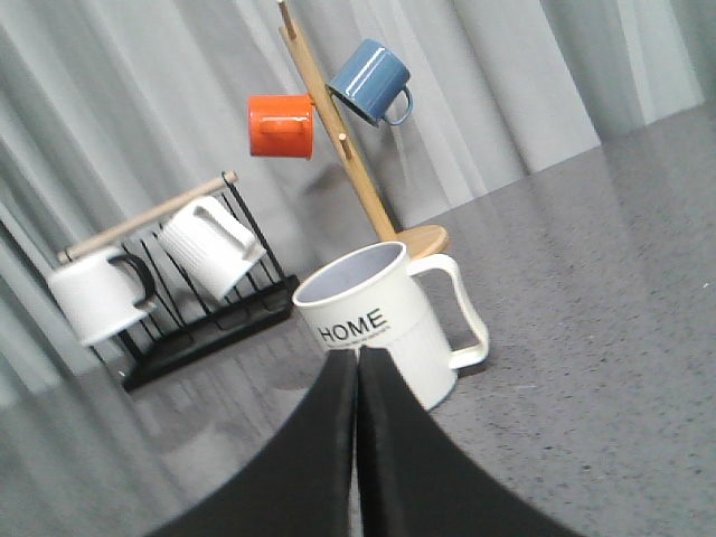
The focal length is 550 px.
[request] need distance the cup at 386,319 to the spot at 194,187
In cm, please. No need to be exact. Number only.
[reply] 53
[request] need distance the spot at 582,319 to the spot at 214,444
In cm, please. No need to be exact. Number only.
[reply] 29
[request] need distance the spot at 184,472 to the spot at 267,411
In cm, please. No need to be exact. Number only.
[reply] 8
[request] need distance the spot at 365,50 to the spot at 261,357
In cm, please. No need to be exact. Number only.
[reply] 35
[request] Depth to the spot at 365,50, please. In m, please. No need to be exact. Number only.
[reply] 0.61
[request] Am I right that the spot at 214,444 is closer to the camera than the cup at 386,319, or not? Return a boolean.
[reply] false
